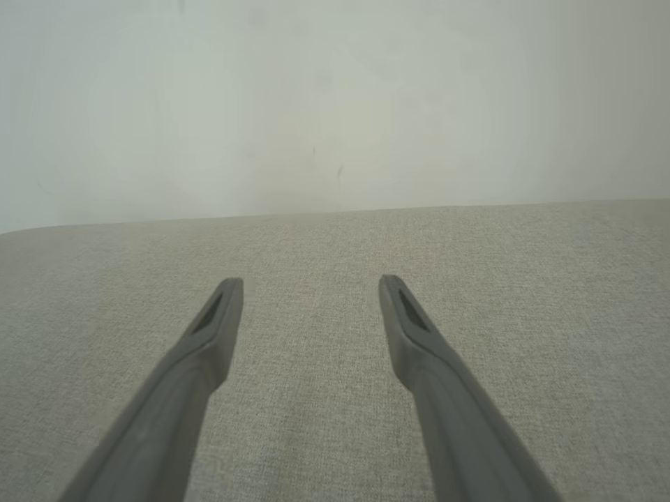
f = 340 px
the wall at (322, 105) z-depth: 48.9 cm
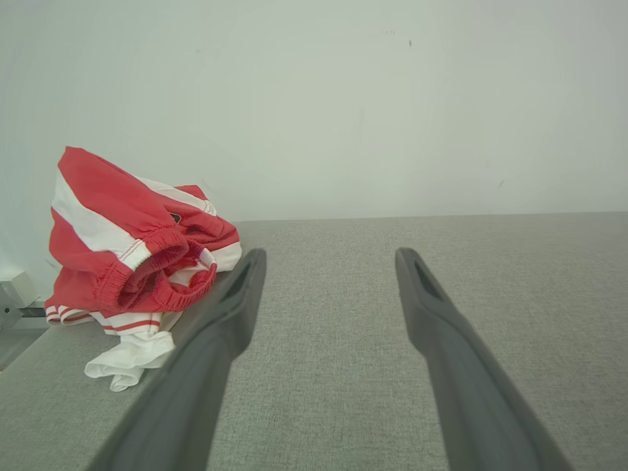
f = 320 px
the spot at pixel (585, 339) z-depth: 22.8 cm
